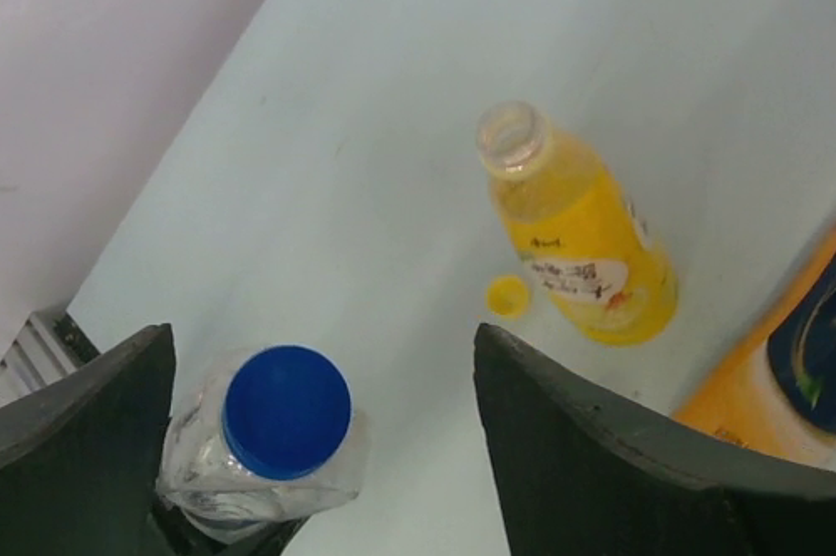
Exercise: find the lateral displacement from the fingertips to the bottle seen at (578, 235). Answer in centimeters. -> Maybe 11.4 cm to the right.
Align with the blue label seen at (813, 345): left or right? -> My answer: right.
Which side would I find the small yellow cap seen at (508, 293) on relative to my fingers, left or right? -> The small yellow cap seen at (508, 293)? right.
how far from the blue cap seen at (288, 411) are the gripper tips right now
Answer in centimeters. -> Around 2.0 cm, I'd say.
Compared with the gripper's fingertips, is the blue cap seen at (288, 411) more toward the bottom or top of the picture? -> The blue cap seen at (288, 411) is nearer the bottom of the picture than the gripper's fingertips.
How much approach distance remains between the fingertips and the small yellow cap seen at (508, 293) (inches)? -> The small yellow cap seen at (508, 293): 7.7 in.
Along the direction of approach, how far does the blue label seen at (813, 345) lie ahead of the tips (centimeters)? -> Approximately 8.5 cm.
